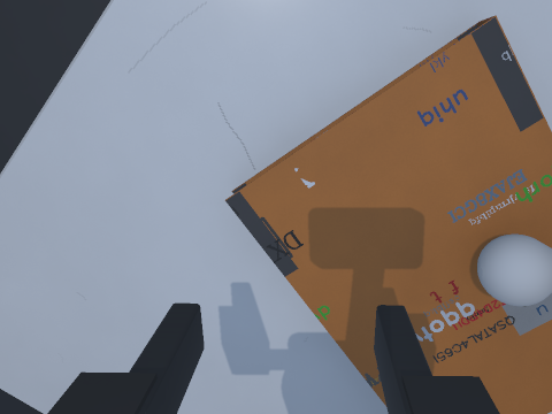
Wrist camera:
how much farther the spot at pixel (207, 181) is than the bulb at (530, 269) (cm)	4.9
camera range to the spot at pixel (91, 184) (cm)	19.8
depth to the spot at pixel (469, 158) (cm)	16.0
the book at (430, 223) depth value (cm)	17.1
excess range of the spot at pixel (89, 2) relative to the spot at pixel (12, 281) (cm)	84.4
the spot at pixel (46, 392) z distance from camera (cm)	24.3
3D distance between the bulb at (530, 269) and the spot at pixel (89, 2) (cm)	123.7
